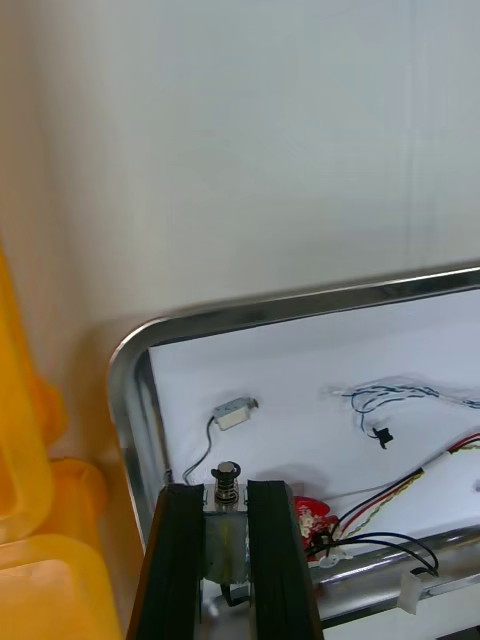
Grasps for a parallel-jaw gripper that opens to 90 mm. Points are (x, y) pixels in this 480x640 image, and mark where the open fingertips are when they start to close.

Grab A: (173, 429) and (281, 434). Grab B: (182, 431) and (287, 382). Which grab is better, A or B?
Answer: B

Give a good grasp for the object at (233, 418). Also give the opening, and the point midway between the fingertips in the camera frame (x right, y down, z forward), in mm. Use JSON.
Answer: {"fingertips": [[227, 385], [243, 429]], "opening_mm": 34, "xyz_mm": [4, 62, 250]}

